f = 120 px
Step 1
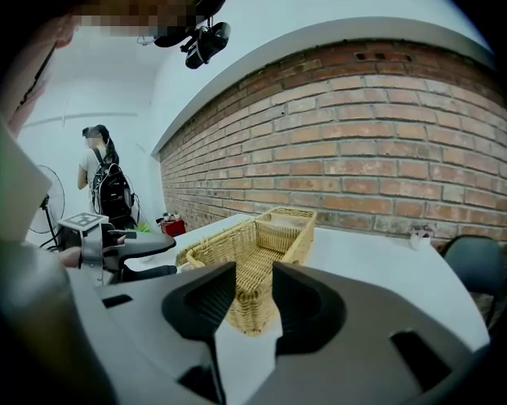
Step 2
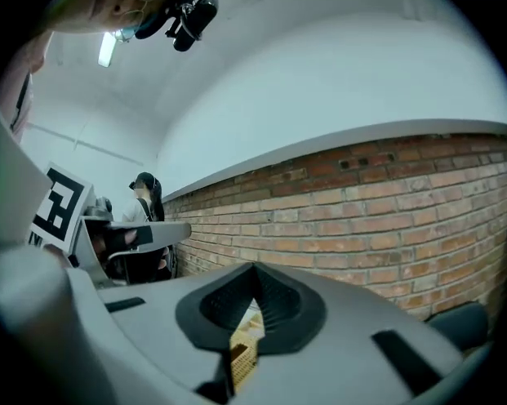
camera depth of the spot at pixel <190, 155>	83.5 centimetres
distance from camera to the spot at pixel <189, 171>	77.9 centimetres
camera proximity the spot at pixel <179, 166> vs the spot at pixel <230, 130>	the spot at pixel <230, 130>
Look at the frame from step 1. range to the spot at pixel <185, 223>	121.4 centimetres
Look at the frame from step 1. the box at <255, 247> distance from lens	29.1 centimetres
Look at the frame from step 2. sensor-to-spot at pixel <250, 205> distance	60.6 centimetres
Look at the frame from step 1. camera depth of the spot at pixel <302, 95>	34.3 centimetres
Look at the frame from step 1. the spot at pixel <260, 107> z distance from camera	45.6 centimetres
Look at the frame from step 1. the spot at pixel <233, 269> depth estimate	10.3 centimetres
